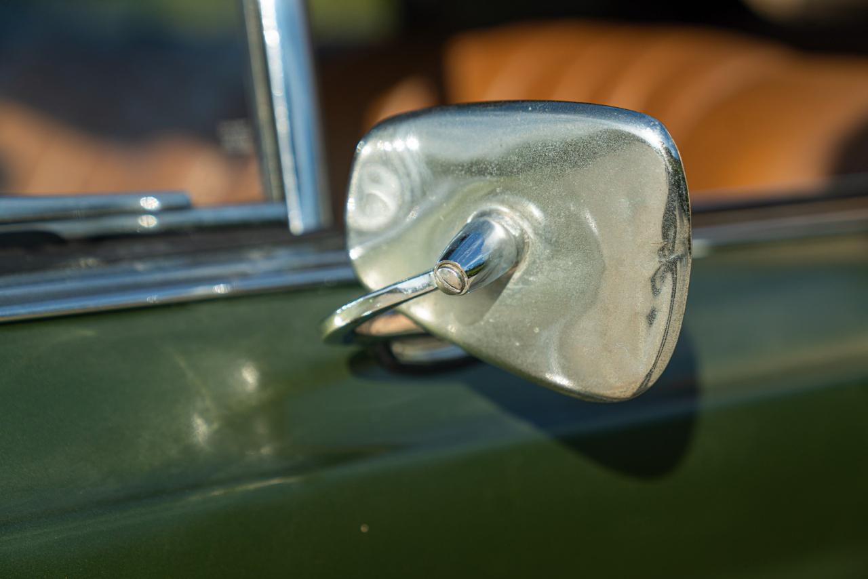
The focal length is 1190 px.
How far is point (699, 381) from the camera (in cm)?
67.9
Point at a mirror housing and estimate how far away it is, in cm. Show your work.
Position in the image: (527, 240)
Opposite edges: (350, 185), (685, 287)
Span in pixels = sqrt((685 - 350)**2 + (287 - 185)**2) = 350 px
Real span ~ 14.5 cm
Distance = focal length * real span / span in pixels = 1190 * 14.5 / 350 = 49.3 cm
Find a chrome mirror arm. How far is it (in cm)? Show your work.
Position in the image: (446, 276)
Opposite edges: (323, 337), (519, 231)
Span in pixels = sqrt((519 - 323)**2 + (337 - 231)**2) = 223 px
Real span ~ 9.2 cm
Distance = focal length * real span / span in pixels = 1190 * 9.2 / 223 = 49.1 cm
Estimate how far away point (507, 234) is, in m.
0.490
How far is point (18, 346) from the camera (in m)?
0.548
